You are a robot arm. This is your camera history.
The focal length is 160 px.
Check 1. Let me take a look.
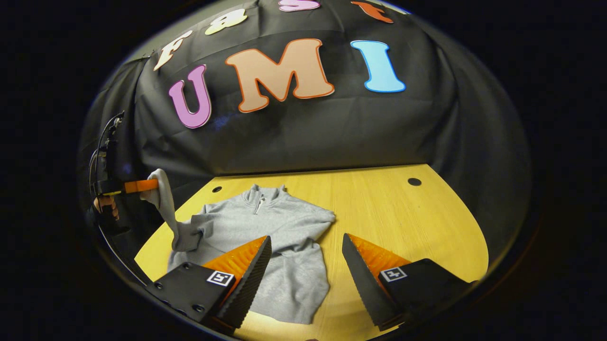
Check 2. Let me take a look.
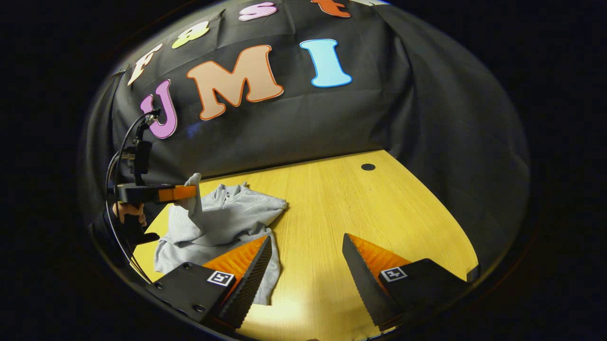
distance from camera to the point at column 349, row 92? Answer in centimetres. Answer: It's 51.9 cm away.
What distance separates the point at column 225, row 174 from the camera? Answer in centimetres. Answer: The camera is 71.1 cm from the point at column 225, row 174.
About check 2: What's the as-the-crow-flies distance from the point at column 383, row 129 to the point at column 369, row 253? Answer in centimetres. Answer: The distance is about 66.8 cm.
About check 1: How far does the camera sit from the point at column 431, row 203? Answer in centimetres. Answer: Approximately 33.9 cm.
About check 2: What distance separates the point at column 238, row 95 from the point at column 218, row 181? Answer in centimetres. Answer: I'd say 47.7 cm.
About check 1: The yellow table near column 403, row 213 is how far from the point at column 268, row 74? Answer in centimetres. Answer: 69.0 cm
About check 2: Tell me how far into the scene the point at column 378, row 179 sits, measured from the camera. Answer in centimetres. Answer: 47.1 cm.
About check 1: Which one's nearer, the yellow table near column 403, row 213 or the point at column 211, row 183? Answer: The yellow table near column 403, row 213 is the nearer one.
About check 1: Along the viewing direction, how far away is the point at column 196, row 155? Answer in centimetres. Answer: Depth: 64.0 cm.
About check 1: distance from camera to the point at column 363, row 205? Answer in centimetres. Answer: 41.8 cm.
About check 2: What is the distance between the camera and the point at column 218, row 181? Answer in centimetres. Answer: 69.2 cm, roughly.
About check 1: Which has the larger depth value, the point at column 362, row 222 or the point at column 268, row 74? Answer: the point at column 268, row 74
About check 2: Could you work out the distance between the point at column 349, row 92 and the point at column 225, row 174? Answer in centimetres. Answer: ~73.0 cm
